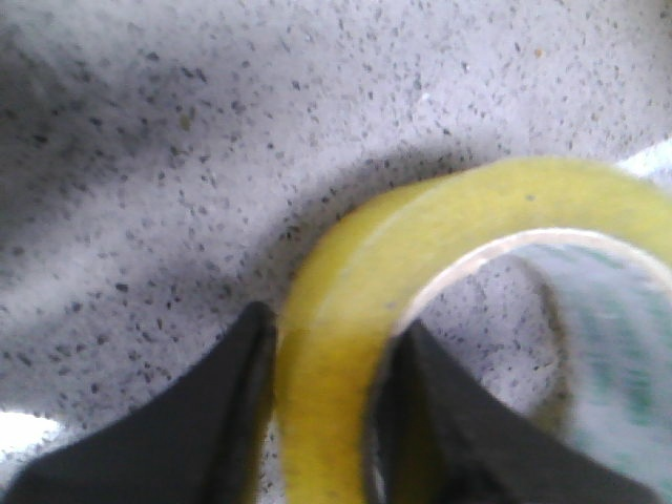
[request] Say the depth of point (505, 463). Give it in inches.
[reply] 2.5 inches
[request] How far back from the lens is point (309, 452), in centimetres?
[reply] 10.0 centimetres
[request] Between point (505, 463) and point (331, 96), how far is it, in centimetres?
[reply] 10.7 centimetres
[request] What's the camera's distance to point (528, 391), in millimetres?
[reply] 163 millimetres
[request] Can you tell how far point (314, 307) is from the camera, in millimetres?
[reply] 102 millimetres
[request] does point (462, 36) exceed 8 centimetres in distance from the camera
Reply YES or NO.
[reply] YES
